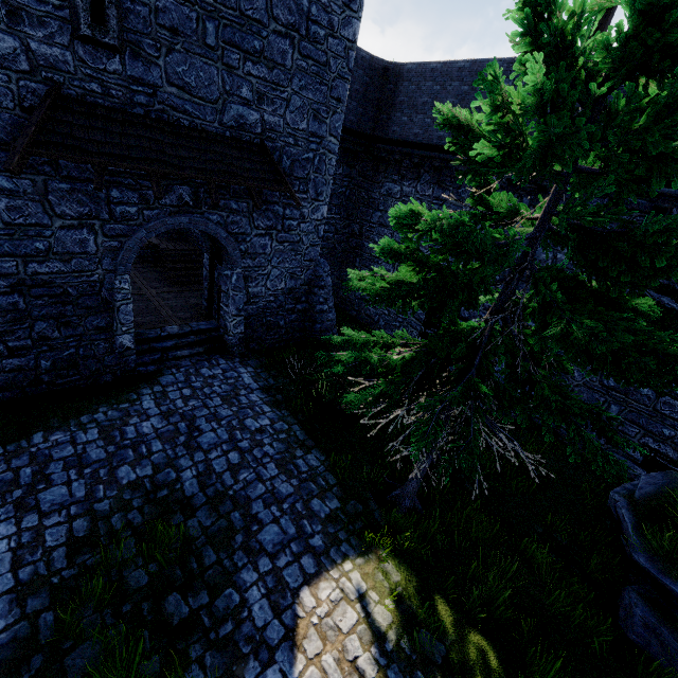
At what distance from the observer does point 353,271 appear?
5598mm

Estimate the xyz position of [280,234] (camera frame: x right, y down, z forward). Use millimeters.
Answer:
(-1920, -3408, 11070)

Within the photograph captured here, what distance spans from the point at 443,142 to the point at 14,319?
13.7m

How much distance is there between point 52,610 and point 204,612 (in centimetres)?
205

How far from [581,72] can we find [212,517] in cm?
877

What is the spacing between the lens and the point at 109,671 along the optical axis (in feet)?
14.1

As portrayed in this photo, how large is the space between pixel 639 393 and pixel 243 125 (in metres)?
13.3

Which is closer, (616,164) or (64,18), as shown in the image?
(616,164)

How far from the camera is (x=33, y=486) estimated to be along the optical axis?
20.0ft

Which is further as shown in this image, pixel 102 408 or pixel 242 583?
pixel 102 408

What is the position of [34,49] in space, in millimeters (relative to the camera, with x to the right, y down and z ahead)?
(-5408, -5145, 6020)

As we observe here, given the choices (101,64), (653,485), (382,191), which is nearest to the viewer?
(101,64)

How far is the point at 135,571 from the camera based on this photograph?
5441 mm

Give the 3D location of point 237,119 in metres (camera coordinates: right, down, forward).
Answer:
(-2.59, -5.63, 8.68)

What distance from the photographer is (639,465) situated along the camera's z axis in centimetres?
1011

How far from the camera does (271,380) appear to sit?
10.7 metres

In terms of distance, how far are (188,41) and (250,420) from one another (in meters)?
8.67

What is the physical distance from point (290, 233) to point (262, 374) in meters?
4.76

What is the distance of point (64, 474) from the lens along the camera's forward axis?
6.45 m

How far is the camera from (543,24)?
3.48m

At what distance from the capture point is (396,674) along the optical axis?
4785mm

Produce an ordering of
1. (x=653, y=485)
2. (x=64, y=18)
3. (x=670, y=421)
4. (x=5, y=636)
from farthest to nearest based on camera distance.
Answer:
(x=670, y=421), (x=653, y=485), (x=64, y=18), (x=5, y=636)

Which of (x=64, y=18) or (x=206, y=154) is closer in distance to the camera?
(x=64, y=18)
